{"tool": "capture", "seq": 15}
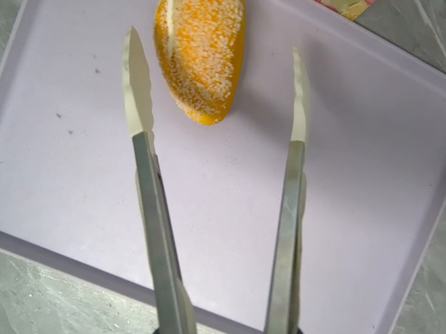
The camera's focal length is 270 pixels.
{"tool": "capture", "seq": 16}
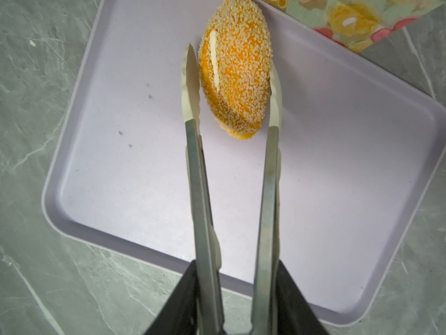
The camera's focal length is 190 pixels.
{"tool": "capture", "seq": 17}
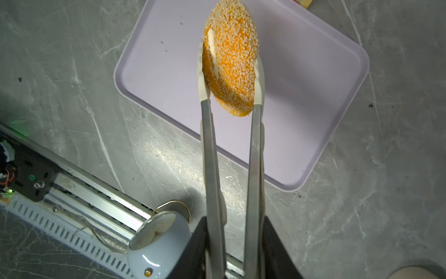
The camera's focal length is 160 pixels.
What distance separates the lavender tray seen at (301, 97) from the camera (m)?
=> 0.282 m
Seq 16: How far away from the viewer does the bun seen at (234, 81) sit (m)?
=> 0.146 m
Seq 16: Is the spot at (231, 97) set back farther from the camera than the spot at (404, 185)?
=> no
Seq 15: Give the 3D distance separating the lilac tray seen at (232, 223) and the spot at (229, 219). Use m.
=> 0.004 m
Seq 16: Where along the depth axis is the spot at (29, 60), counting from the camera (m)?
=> 0.188 m
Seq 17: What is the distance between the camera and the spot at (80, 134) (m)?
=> 0.288 m
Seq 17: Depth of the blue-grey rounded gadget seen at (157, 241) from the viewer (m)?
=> 0.206 m
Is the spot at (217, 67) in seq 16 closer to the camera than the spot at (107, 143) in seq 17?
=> yes
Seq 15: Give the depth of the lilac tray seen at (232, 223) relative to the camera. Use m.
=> 0.235 m
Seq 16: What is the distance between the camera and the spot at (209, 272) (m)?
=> 0.079 m
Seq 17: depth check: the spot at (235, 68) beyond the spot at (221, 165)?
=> no
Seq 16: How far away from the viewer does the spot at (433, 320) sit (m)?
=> 0.247 m
